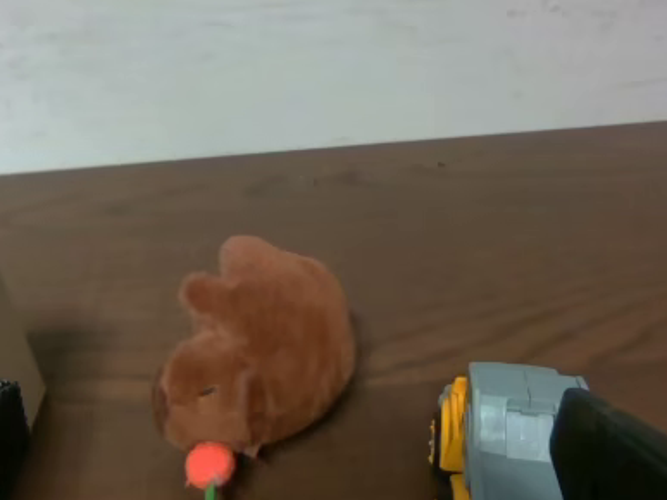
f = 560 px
What is the current distance between the fingertips and the brown plush toy?
1: 166 mm
2: 84 mm
1
